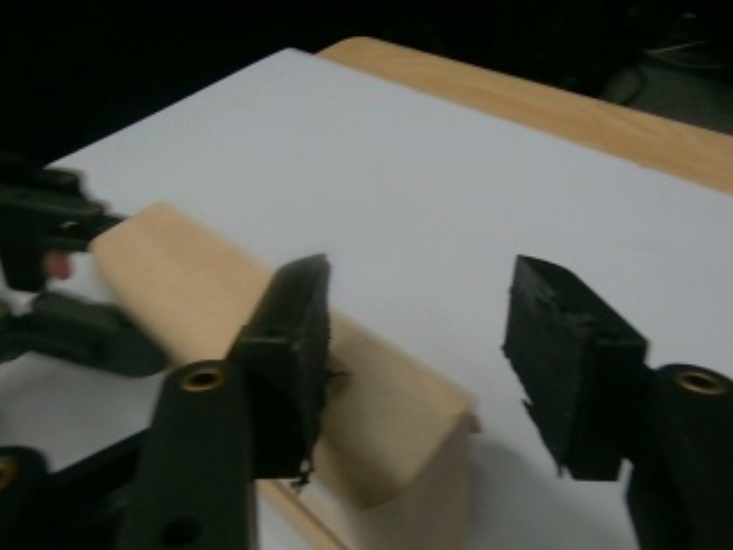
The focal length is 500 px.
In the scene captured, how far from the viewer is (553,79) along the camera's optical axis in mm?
1424

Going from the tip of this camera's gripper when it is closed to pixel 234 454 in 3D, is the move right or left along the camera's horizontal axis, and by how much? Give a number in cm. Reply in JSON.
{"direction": "left", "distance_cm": 2.3}

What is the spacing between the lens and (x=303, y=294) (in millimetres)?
78

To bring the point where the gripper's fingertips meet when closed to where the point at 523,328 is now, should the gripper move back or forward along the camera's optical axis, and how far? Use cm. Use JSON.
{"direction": "back", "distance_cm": 1.9}

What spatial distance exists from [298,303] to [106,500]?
35mm

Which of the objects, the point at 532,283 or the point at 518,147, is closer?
the point at 532,283

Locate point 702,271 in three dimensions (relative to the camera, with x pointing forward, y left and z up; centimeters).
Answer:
(25.7, -17.5, 0.2)

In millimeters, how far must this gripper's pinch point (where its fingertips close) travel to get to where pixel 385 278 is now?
175

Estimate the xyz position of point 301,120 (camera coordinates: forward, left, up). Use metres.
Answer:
(0.432, 0.057, 0.134)

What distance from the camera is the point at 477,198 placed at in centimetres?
32.4

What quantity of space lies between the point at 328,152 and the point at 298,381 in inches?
13.37

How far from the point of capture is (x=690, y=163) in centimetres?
34.7

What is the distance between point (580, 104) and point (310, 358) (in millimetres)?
429

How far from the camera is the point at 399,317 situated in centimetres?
26.6

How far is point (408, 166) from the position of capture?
362mm

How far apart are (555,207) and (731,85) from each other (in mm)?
1633

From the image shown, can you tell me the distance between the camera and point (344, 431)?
0.347 feet

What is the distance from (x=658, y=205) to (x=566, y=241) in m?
0.07

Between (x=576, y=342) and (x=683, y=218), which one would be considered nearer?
(x=576, y=342)

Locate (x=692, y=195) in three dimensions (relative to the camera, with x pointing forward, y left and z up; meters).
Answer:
(0.297, -0.197, 0.048)

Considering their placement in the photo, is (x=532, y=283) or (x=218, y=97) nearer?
(x=532, y=283)

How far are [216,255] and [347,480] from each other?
80 millimetres

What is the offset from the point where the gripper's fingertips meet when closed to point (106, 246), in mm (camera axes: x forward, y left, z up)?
(60, 100, 16)

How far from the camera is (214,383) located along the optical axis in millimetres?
64

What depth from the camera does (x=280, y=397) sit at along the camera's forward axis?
0.225ft

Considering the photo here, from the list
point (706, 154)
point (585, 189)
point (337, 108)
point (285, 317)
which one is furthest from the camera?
point (337, 108)

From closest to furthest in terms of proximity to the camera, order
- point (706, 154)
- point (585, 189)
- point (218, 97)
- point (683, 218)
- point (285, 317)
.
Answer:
point (285, 317) → point (683, 218) → point (585, 189) → point (706, 154) → point (218, 97)
